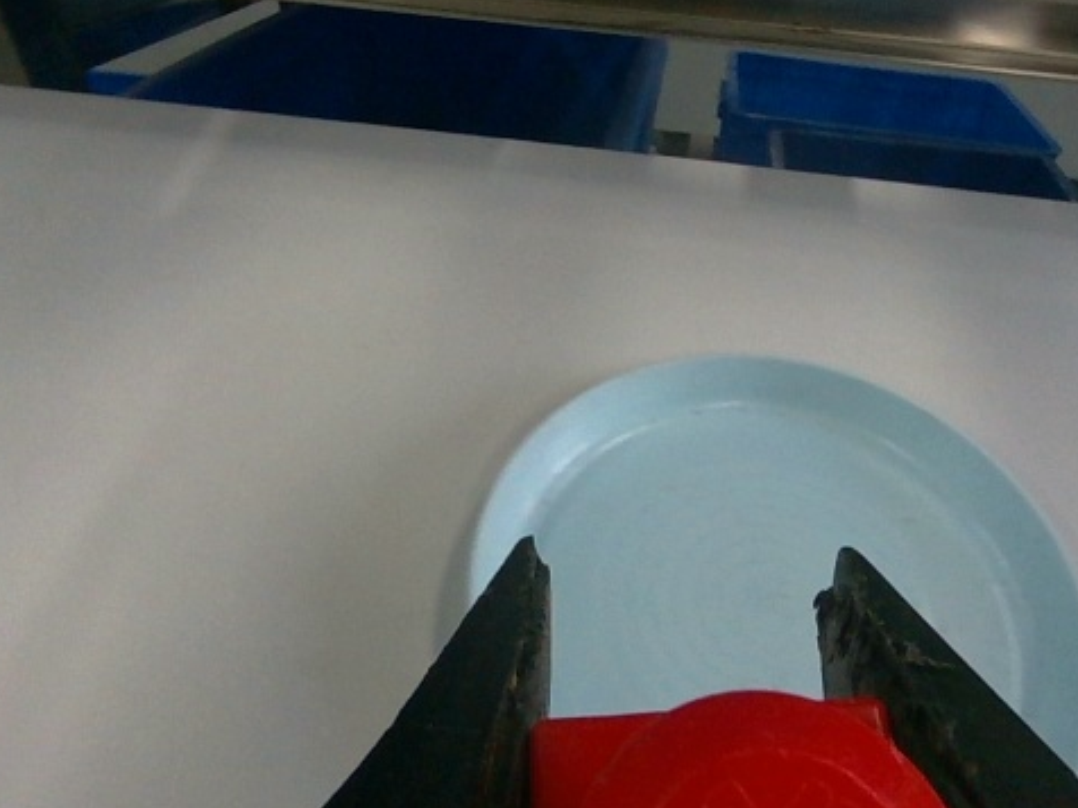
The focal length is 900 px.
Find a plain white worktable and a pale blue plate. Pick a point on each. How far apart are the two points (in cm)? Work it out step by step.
Plain white worktable: pixel (247, 358), depth ≈ 35.0 cm
Pale blue plate: pixel (689, 494), depth ≈ 30.8 cm
Gap in the image plane ≈ 17.4 cm
Depth gap = 35.0 - 30.8 = 4.2 cm
Straight-line distance = sqrt(gap in the image plane^2 + depth gap^2) = sqrt(17.4^2 + 4.2^2) = 17.9 cm
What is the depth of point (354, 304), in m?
0.38
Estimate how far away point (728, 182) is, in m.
0.46
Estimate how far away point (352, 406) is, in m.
0.34
